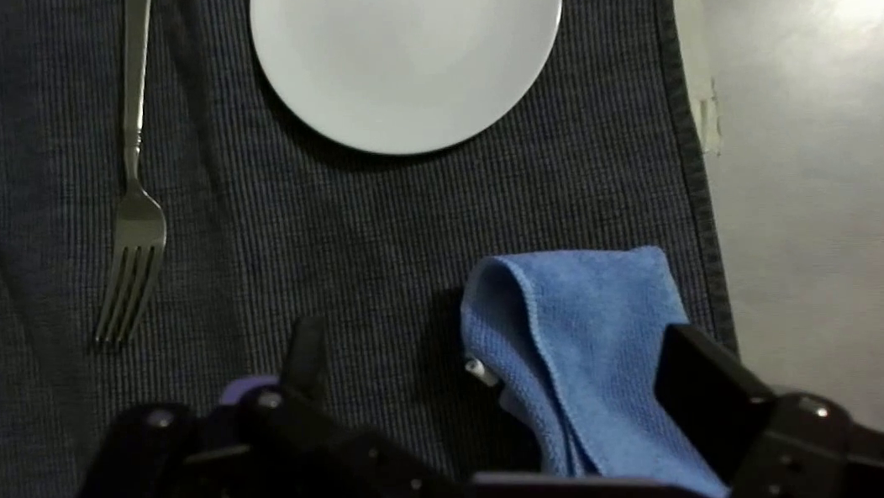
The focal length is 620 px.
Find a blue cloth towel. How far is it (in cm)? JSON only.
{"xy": [567, 310], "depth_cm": 24.4}
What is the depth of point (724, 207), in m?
0.278
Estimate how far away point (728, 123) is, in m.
0.279
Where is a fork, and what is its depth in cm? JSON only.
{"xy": [141, 218], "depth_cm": 29.6}
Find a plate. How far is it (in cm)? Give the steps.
Pixel: (402, 50)
Edges: (260, 60), (545, 60)
Apparent span = 545 − 260 = 285 px
True span ≈ 13.1 cm
Depth = focal length × true span ÷ apparent span = 620 × 13.1 ÷ 285 = 28.5 cm
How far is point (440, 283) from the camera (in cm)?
28.6
